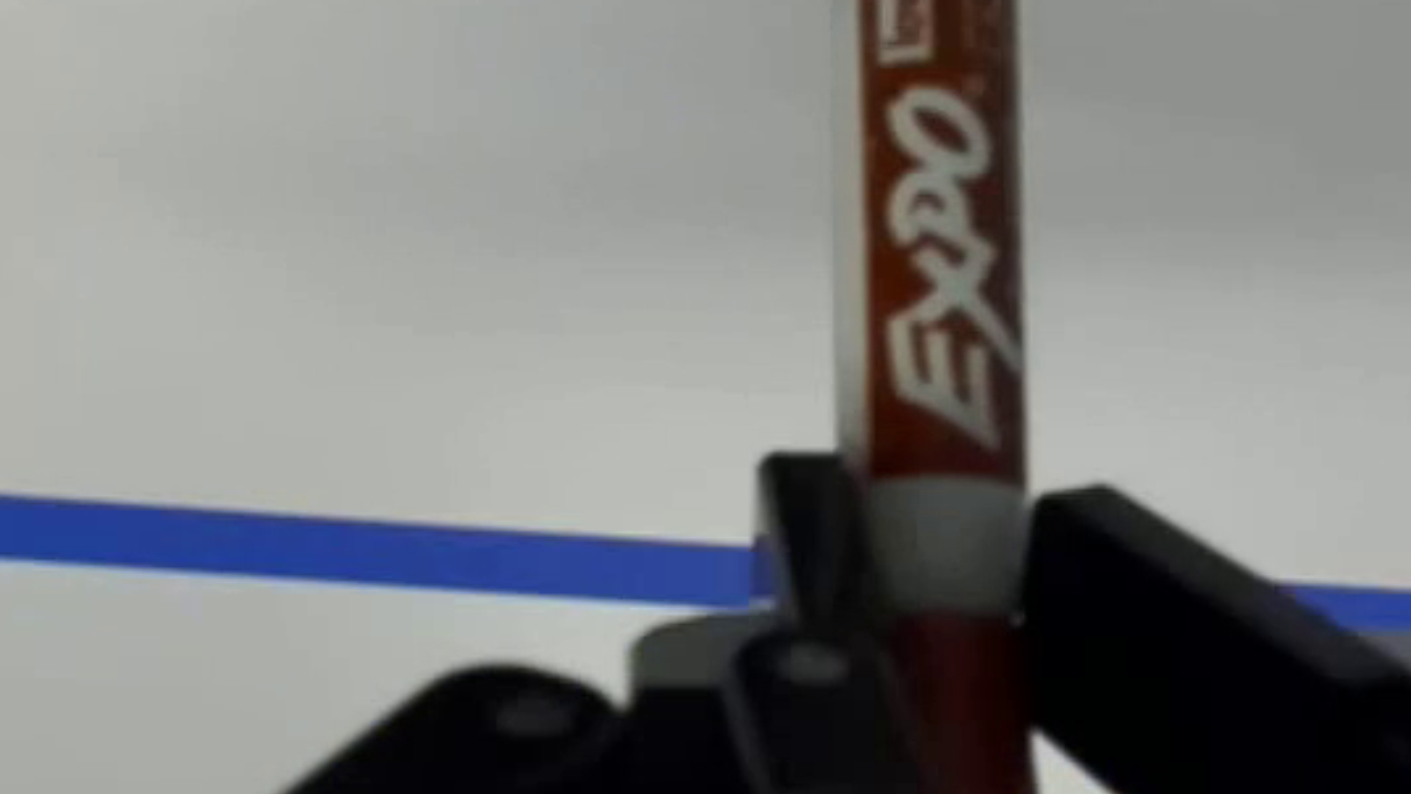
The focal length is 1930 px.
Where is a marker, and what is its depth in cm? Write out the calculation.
Location: (926, 135)
Edges: (836, 287), (1020, 282)
Apparent size = √((1020 − 836)² + (287 − 282)²) = 184 px
Physical size ≈ 1.6 cm
Depth = focal length × physical size / apparent size = 1930 × 1.6 / 184 = 16.8 cm
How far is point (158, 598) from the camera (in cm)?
48.4
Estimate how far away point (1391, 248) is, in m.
0.393
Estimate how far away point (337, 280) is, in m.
0.410
